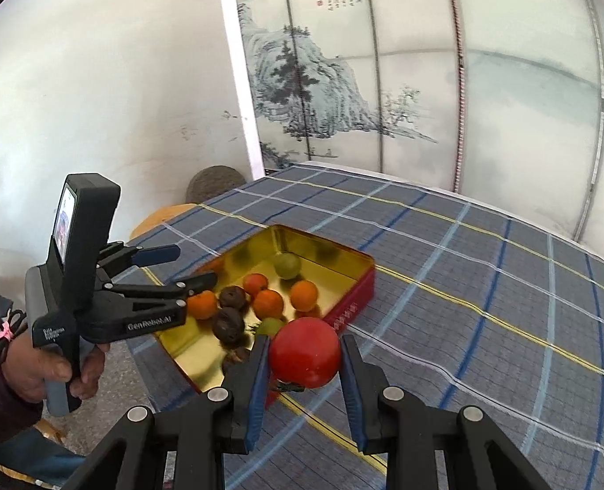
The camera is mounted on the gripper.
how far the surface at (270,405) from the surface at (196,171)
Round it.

1.8 m

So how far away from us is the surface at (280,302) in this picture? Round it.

0.3 m

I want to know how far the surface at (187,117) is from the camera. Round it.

1.5 m

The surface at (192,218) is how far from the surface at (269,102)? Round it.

1.3 m

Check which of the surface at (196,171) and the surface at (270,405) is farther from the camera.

the surface at (196,171)

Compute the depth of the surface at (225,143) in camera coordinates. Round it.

1.8 m

